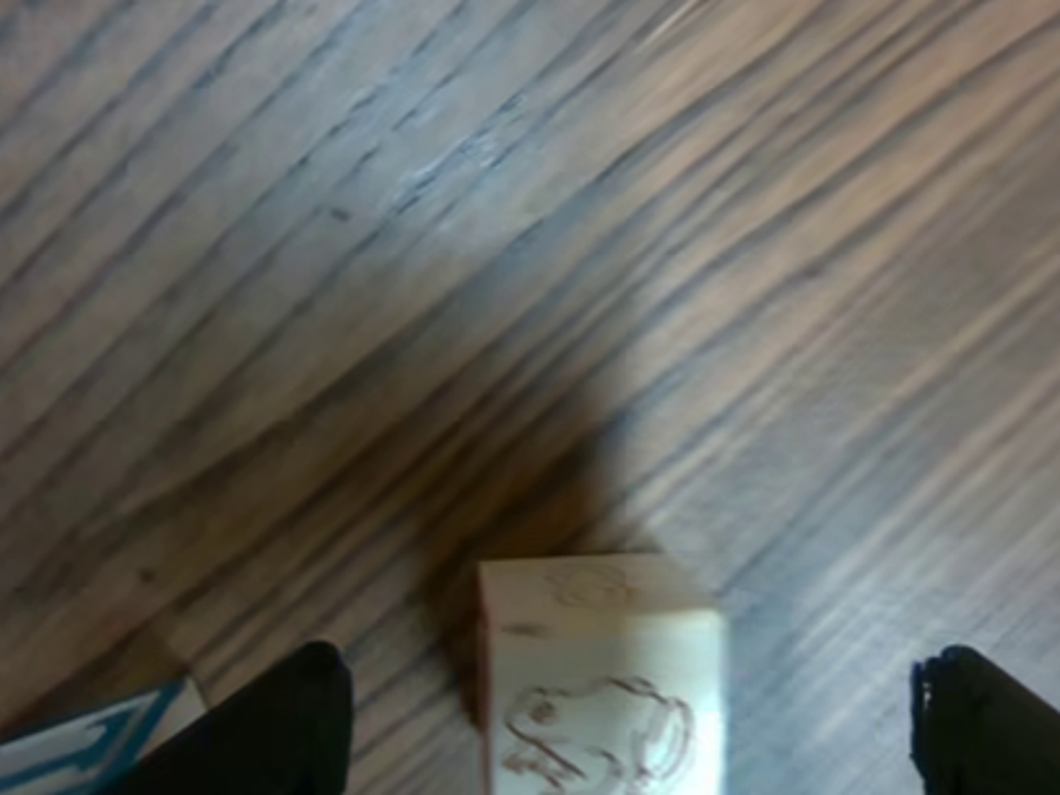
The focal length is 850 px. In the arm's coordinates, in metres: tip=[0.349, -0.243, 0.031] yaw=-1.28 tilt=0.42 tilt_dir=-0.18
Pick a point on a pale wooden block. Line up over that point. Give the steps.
Pale wooden block: pixel (604, 728)
Where the gripper would land: (604, 651)
Gap right in the picture ≈ 0.000 m
Gap up in the picture ≈ -0.010 m
Picture right, in the arm's axes = (cos(yaw), sin(yaw)) = (cos(-1.28), sin(-1.28)) = (0.287, -0.958)
Picture up, in the arm's axes = (-sin(yaw), cos(yaw)) = (0.958, 0.287)
Move = gap right × picture right + gap up × picture up = 0.000 × (0.287, -0.958) + (-0.010) × (0.958, 0.287) = (-0.010, -0.003) m
Target = tip + move = (0.349, -0.243) + (-0.010, -0.003) = (0.339, -0.246) m
Distance to move = √((-0.010)² + (-0.003)²) = 0.010 m
Lined up before moving (within 0.02 m)? 0.010 < 0.02, so yes
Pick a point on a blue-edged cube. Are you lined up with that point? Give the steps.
Blue-edged cube: pixel (29, 767)
Where the gripper would land: (604, 651)
Gap right in the picture ≈ -0.073 m
Gap up in the picture ≈ -0.018 m
Picture right, in the arm's axes = (cos(yaw), sin(yaw)) = (cos(-1.28), sin(-1.28)) = (0.287, -0.958)
Picture up, in the arm's axes = (-sin(yaw), cos(yaw)) = (0.958, 0.287)
Move = gap right × picture right + gap up × picture up = -0.073 × (0.287, -0.958) + (-0.018) × (0.958, 0.287) = (-0.038, 0.065) m
Target = tip + move = (0.349, -0.243) + (-0.038, 0.065) = (0.311, -0.178) m
Distance to move = √((-0.038)² + 0.065²) = 0.075 m
Lined up (within 0.02 m)? 0.075 ≥ 0.02, so no
